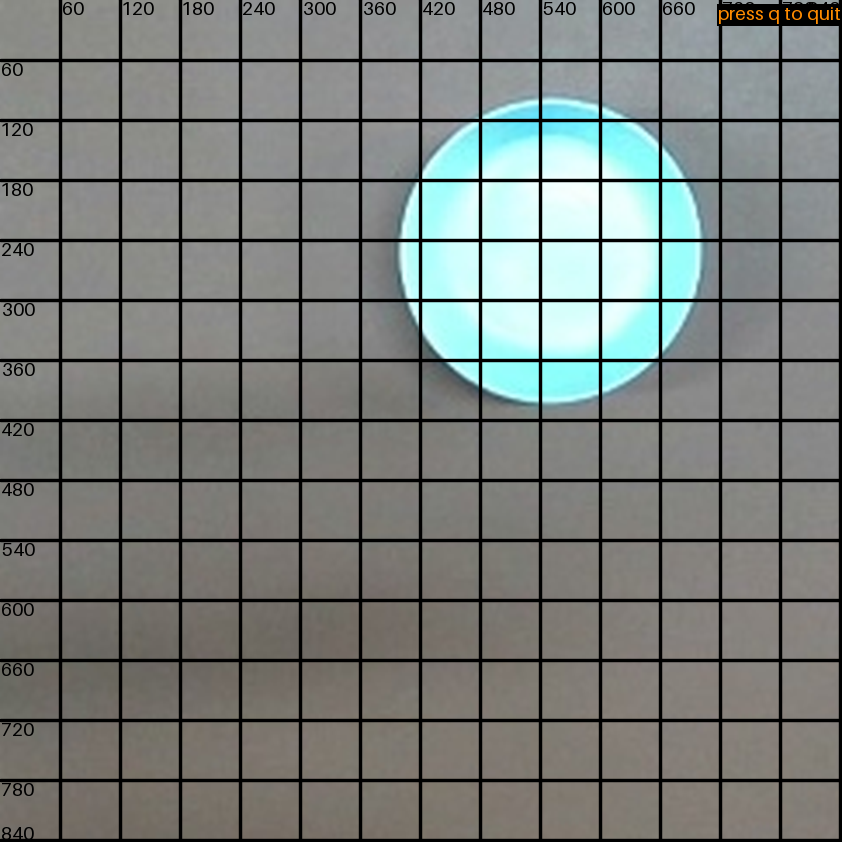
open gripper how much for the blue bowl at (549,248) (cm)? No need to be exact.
Something like 12 cm.
